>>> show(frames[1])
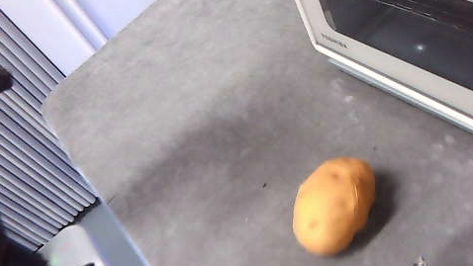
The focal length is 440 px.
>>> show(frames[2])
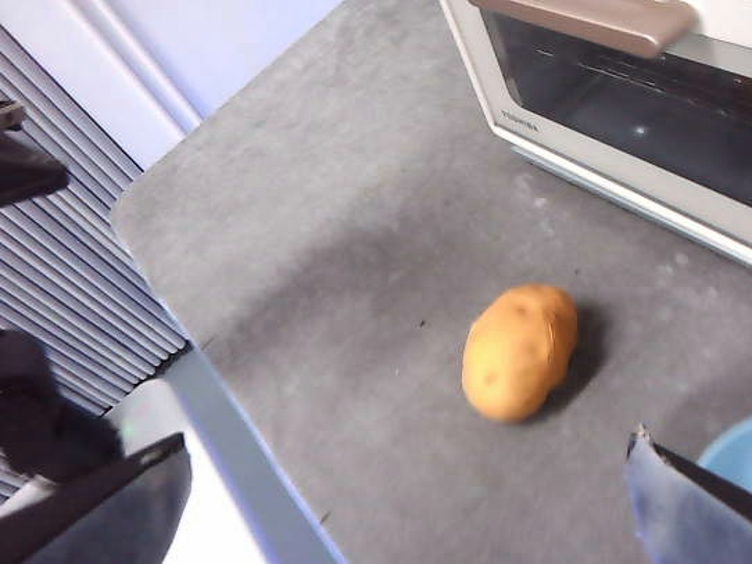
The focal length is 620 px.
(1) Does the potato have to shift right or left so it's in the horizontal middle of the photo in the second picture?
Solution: left
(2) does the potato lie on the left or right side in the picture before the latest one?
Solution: right
